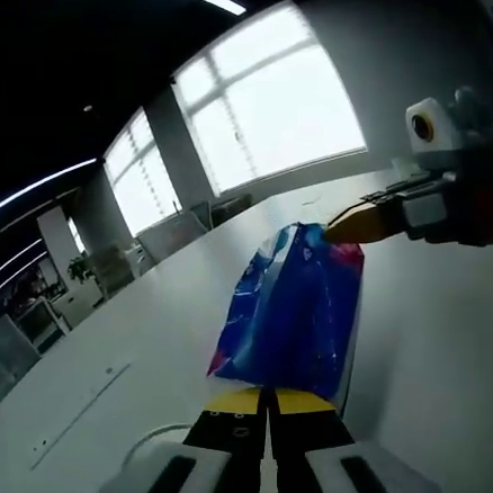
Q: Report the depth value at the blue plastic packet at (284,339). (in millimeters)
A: 122 millimeters.
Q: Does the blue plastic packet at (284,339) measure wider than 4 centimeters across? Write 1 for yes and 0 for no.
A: 1
